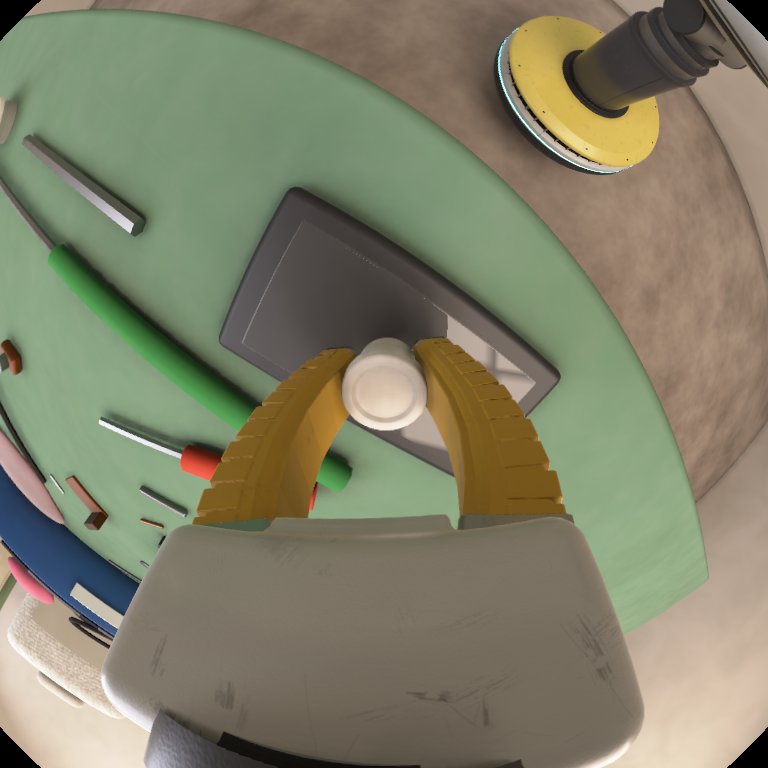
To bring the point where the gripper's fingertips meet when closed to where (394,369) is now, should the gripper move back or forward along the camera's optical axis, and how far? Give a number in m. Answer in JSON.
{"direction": "back", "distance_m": 0.032}

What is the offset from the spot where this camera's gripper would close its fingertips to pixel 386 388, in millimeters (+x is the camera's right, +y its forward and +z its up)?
(-1, -27, -10)

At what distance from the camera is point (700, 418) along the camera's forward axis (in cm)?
107.3

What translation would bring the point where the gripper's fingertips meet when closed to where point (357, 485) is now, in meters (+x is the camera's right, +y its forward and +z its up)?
(-0.026, 0.099, -0.099)

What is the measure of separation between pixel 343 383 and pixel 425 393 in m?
0.037

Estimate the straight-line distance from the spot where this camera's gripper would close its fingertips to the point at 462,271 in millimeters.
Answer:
77

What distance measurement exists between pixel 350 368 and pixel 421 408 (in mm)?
38

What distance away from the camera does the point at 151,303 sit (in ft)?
0.632

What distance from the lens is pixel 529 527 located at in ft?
0.145

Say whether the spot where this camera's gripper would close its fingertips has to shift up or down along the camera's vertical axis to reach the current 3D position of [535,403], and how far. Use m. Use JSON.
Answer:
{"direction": "down", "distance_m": 0.022}

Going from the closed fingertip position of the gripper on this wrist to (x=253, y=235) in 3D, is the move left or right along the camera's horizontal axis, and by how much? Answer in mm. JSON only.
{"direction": "left", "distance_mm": 85}

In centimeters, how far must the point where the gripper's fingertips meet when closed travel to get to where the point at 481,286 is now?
8.1

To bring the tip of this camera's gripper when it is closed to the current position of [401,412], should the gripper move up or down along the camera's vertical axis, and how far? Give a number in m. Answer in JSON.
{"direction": "down", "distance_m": 0.022}

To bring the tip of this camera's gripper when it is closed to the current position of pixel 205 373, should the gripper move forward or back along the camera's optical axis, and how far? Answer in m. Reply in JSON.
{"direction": "forward", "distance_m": 0.039}

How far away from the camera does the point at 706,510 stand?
4.279ft

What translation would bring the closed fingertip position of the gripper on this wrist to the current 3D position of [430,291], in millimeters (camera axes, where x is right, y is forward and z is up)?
(25, 4, 45)

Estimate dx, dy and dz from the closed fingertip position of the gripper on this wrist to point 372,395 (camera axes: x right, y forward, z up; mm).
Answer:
(-7, -24, -14)

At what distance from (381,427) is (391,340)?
45 mm

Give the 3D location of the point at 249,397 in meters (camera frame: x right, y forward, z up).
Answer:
(-0.106, 0.228, -0.011)

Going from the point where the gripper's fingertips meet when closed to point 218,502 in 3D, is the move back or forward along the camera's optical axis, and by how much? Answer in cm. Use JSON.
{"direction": "back", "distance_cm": 9.8}
